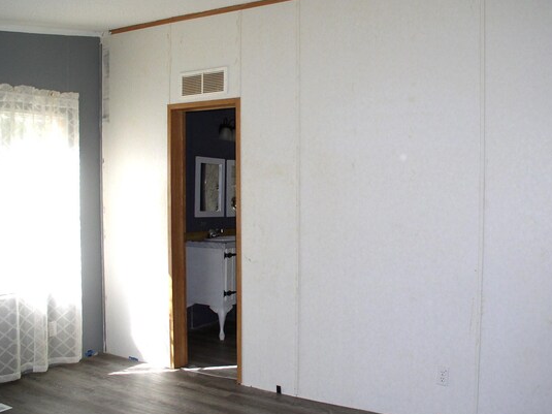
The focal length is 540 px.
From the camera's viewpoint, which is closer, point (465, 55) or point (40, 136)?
point (465, 55)

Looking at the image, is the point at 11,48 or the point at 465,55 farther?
the point at 11,48

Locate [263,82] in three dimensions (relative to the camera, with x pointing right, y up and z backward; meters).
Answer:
(-0.09, 0.95, -4.10)

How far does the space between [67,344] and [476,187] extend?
3.59m

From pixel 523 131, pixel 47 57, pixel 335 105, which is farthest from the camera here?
pixel 47 57

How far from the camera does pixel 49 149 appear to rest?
452 centimetres

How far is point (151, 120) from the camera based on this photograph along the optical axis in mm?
4734

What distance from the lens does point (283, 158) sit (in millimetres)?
4033

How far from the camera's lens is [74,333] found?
471 centimetres

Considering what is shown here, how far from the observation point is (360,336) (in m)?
3.73

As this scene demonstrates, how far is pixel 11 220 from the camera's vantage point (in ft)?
14.0

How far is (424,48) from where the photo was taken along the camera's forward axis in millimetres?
3498

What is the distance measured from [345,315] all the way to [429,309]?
0.60 m

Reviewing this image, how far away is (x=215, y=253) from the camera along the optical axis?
5456mm

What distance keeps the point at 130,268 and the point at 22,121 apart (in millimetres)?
1534

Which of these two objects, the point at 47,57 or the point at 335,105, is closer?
the point at 335,105

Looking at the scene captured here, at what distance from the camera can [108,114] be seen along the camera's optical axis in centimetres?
499

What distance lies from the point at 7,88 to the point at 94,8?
36.8 inches

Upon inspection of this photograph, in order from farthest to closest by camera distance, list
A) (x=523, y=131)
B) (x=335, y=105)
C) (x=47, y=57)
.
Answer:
(x=47, y=57) → (x=335, y=105) → (x=523, y=131)

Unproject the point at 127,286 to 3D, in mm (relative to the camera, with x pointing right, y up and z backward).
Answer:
(-1349, -722, -4894)

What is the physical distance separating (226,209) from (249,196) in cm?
221

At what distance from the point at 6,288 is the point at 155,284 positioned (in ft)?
3.83

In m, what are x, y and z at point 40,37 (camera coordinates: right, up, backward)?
(-1.99, 1.43, -4.58)
